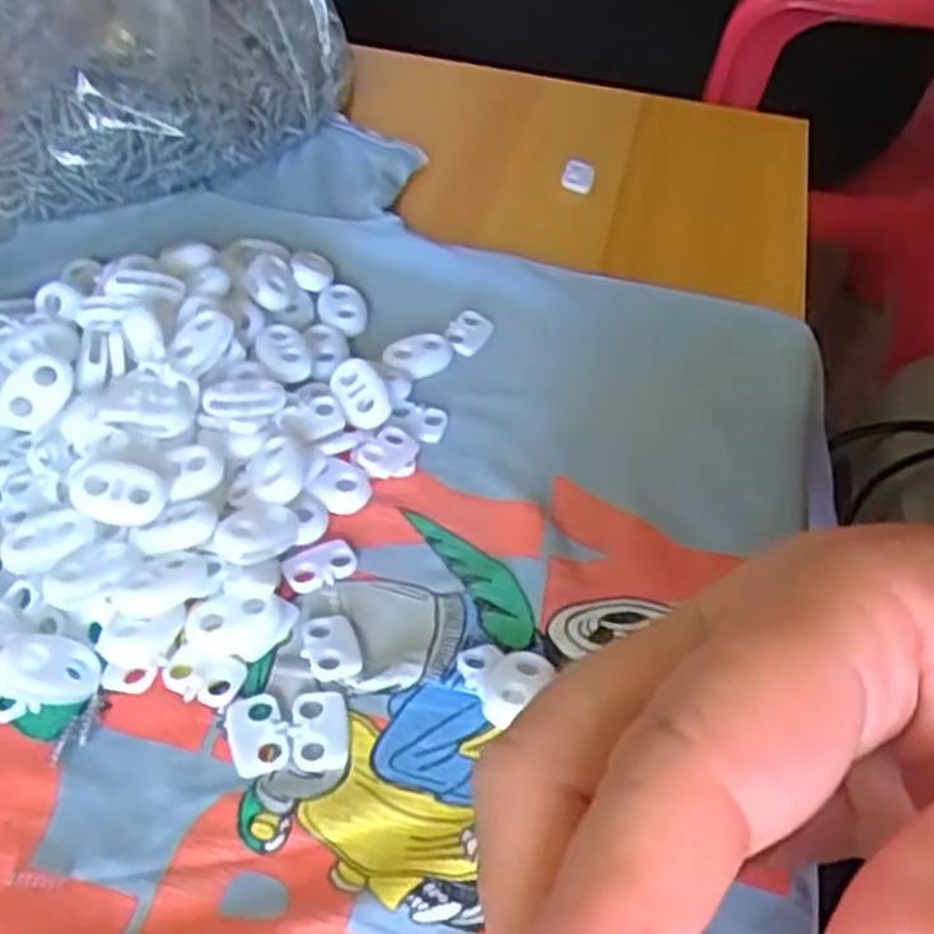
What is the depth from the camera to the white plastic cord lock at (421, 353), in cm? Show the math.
Opposite edges: (383, 362), (447, 341)
Actual size across the line of sight ≈ 2.1 cm
Size in pixels = √((447 - 383)² + (362 - 341)²) = 67 px
Focal length ≈ 960 px
Distance = focal length × actual size / size in pixels = 960 × 2.1 / 67 = 30.1 cm
